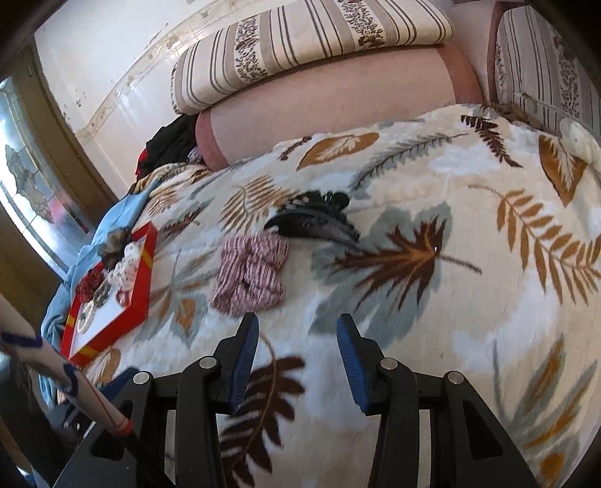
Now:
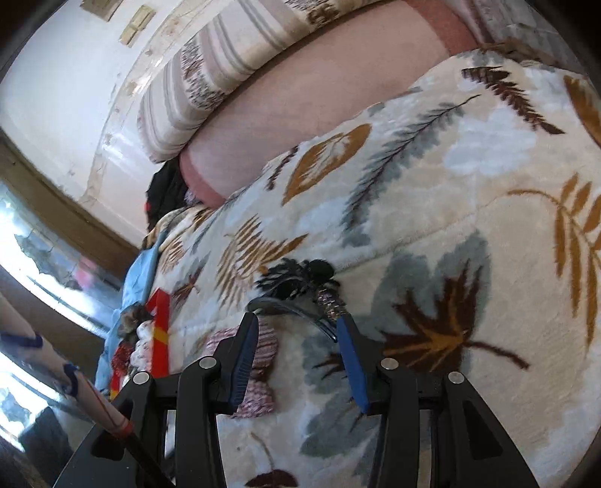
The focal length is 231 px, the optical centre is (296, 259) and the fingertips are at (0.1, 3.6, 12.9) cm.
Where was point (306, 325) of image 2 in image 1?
[314, 242]
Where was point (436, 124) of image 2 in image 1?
[429, 144]
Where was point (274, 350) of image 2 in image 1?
[283, 259]
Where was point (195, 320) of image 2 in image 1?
[192, 244]
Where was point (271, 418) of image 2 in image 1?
[275, 312]
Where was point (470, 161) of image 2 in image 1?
[448, 167]
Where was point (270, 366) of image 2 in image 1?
[279, 269]
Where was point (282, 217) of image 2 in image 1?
[297, 177]
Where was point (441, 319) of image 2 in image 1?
[418, 242]
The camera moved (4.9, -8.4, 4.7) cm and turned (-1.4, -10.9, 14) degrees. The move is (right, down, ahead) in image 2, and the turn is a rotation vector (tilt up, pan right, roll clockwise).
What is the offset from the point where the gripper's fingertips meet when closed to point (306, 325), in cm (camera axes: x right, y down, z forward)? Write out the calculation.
In image 1: (314, 242)
Lens distortion: small
Corrected for the turn = (314, 242) rotated by (1.4, 10.9, -14) degrees = (353, 226)
Shift in y = 226 - 325 = -99 px
Pixels from centre = 226 - 259 = -33 px
Depth = (focal length * move down - pixels from centre * move ahead) / shift = (231 * (-8.4) - (-33) * 4.7) / (-99) = (-1940.4 - (-155.1)) / (-99) = -1785.3 / (-99) = 18.0 cm
Right of the camera ≈ 0.7 cm
Down from the camera ≈ 5.3 cm
From the fingertips = (right, down, depth) - fingertips = (0.7, 5.3, 18.0) - (0.1, 3.6, 12.9) = (0.6, 1.7, 5.1) cm
Between the fingers? no
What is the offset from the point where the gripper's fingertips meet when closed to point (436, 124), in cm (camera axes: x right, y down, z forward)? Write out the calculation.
In image 1: (429, 144)
Lens distortion: too large to triangulate
Estimated depth ≈ 18.4 cm
Right of the camera ≈ 15.1 cm
Down from the camera ≈ -14.6 cm
From the fingertips = (right, down, depth) - fingertips = (15.1, -14.6, 18.4) - (0.1, 3.6, 12.9) = (15.0, -18.2, 5.5) cm
Between the fingers? no
